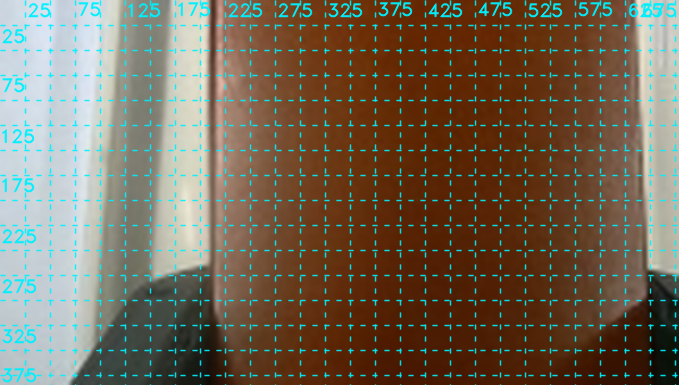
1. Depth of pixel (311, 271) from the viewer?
roughly 8.0 centimetres
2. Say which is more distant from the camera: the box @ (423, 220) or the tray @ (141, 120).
the tray
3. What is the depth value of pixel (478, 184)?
roughly 8.2 centimetres
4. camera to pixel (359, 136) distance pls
roughly 8.3 centimetres
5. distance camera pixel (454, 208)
roughly 8.1 centimetres
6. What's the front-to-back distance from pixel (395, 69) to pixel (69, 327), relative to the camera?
roughly 17.2 centimetres
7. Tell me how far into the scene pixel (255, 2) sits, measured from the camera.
roughly 8.7 centimetres
